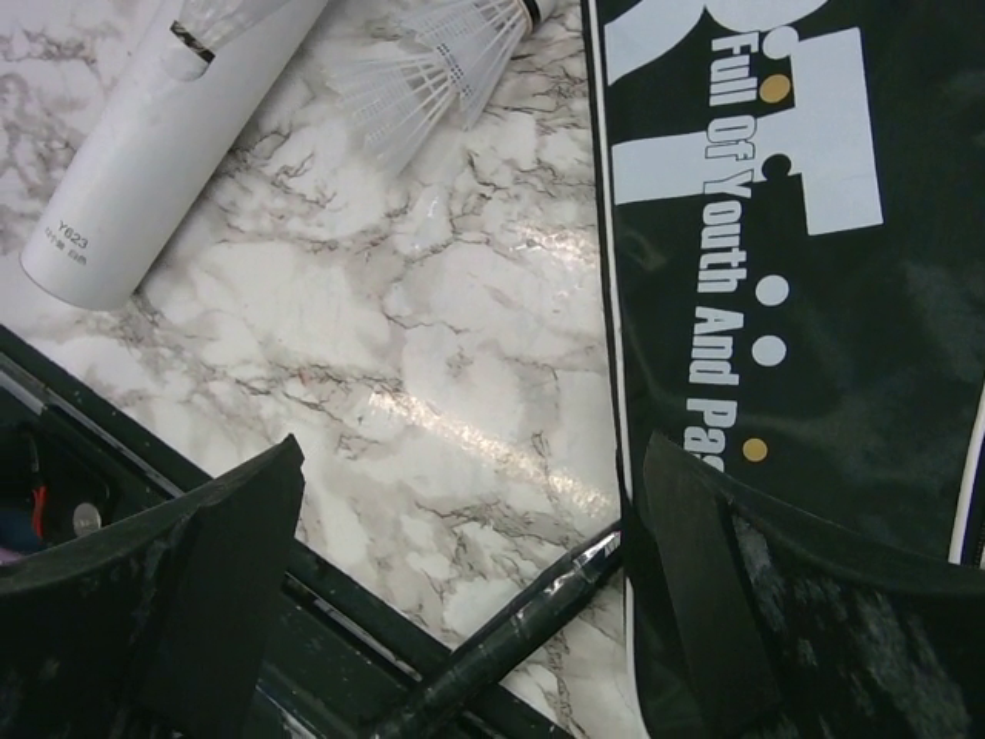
### Are my fingertips within 20 cm of the long white tube @ (173, 119)?
Nope.

### Checking alignment with the bag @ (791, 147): does the arm go left or right?
Right.

### I need to know whether the shuttlecock @ (394, 99) is less than 10 cm from the hand's fingertips.
Nope.

### Moving forward 22 cm along where it's aimed, does the hand stay short of the bag?
Nope.

